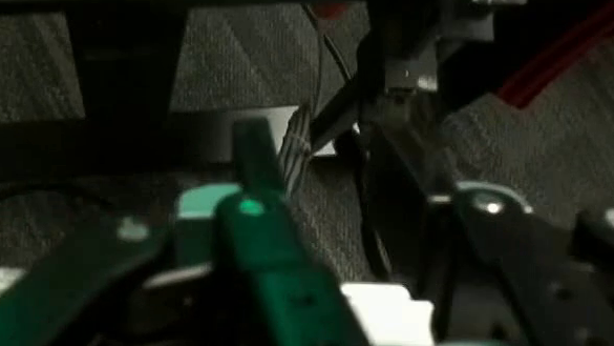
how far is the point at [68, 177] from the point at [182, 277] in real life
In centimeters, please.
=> That's roughly 96.9 cm.
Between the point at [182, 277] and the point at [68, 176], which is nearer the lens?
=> the point at [182, 277]
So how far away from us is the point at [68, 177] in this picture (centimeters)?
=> Roughly 103.0 cm from the viewpoint.
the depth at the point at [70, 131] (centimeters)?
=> I'd say 103.9 cm.
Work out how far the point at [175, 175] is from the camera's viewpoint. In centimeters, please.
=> Somewhere near 108.5 cm.
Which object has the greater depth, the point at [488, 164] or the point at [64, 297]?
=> The point at [488, 164] sits farther back.
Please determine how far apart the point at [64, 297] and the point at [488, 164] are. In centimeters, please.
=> 113.6 cm or so.
